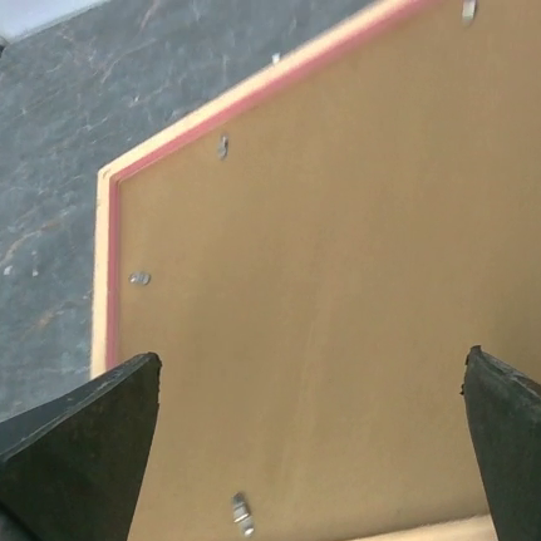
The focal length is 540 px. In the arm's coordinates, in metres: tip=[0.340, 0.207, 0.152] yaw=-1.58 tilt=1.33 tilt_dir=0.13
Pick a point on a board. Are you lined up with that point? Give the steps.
Board: at (480, 185)
Going straight down, the gripper lands at: (451, 437)
Gap right in the picture ~ 0.031 m
Gap up in the picture ~ 0.132 m
Picture right, in the arm's axes = (cos(yaw), sin(yaw)) = (cos(-1.58), sin(-1.58)) = (-0.009, -1.000)
Picture up, in the arm's axes = (-sin(yaw), cos(yaw)) = (1.000, -0.009)
Move = gap right * picture right + gap up * picture up = 0.031 * (-0.009, -1.000) + 0.132 * (1.000, -0.009) = (0.132, -0.032) m
Goal = tip + move = (0.340, 0.207) + (0.132, -0.032) = (0.472, 0.175) m
Length of the move = sqrt(0.132**2 + (-0.032)**2) = 0.136 m
Lined up (within 0.02 m)? 0.136 >= 0.02, so no
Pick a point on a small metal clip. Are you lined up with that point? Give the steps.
Small metal clip: at (242, 515)
Going straight down, the gripper lands at: (451, 437)
Gap right in the picture ~ -0.124 m
Gap up in the picture ~ -0.033 m
Picture right, in the arm's axes = (cos(yaw), sin(yaw)) = (cos(-1.58), sin(-1.58)) = (-0.009, -1.000)
Picture up, in the arm's axes = (-sin(yaw), cos(yaw)) = (1.000, -0.009)
Move = gap right * picture right + gap up * picture up = -0.124 * (-0.009, -1.000) + (-0.033) * (1.000, -0.009) = (-0.032, 0.124) m
Goal = tip + move = (0.340, 0.207) + (-0.032, 0.124) = (0.308, 0.331) m
Length of the move = sqrt((-0.032)**2 + 0.124**2) = 0.128 m
Lined up (within 0.02 m)? 0.128 >= 0.02, so no
